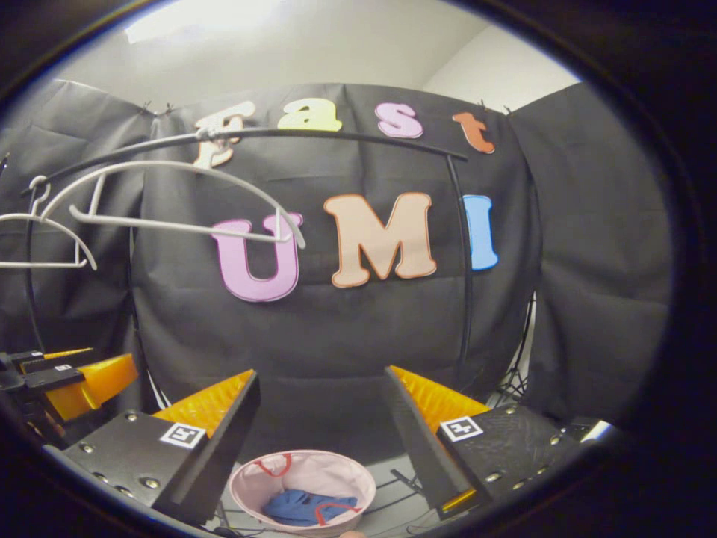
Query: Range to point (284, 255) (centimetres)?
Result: I'd estimate 69.4 centimetres.
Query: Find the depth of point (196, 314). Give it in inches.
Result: About 24.6 inches.
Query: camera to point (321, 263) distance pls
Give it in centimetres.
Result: Depth: 70.7 centimetres.
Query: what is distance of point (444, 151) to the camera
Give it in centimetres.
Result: 45.9 centimetres or so.
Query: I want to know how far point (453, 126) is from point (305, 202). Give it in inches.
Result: Just about 32.0 inches.
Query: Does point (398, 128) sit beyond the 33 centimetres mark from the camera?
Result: Yes
